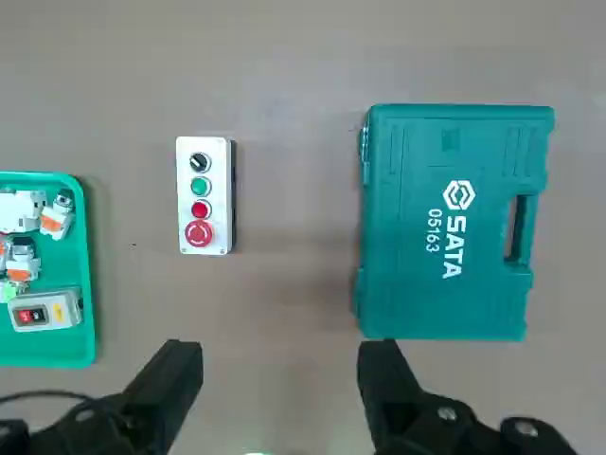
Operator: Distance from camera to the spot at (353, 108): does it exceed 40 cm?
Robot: Yes.
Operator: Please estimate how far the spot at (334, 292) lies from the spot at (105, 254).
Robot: 39.4 cm.
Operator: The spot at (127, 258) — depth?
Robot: 61.8 cm.
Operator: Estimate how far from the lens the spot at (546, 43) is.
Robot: 53.8 cm.
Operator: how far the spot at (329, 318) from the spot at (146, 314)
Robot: 31.9 cm.
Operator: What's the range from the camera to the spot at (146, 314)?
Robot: 63.6 cm.
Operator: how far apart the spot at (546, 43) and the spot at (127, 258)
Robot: 73.9 cm.
